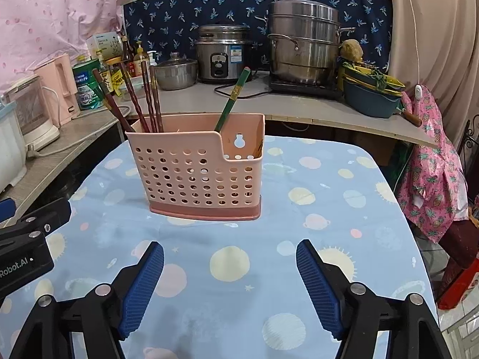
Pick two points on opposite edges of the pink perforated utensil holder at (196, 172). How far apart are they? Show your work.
Physical size ≈ 16.0 cm
Edges: (195, 114), (195, 219)
Size in the image = 219 - 114 = 105 px
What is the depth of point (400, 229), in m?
0.29
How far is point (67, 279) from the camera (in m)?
0.25
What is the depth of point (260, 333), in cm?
20.5
